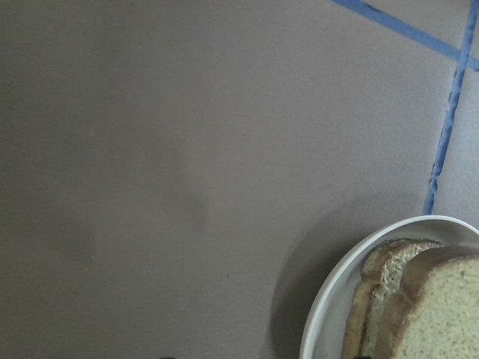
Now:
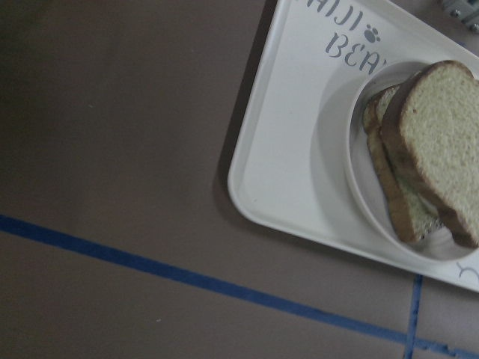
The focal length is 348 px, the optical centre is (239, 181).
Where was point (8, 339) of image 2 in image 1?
out of view
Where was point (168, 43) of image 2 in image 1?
out of view
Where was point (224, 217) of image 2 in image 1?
out of view
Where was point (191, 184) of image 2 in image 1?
out of view
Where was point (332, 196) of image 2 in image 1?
out of view
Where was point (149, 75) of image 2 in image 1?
out of view
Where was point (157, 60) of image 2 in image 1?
out of view
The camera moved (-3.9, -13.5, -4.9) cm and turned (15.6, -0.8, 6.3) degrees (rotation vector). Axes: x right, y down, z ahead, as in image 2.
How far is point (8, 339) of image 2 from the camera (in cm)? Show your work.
In image 1: out of view, so can't triangulate
Estimated depth ≈ 22.3 cm
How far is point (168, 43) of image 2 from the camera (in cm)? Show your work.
In image 1: out of view, so can't triangulate
Estimated depth ≈ 28.4 cm
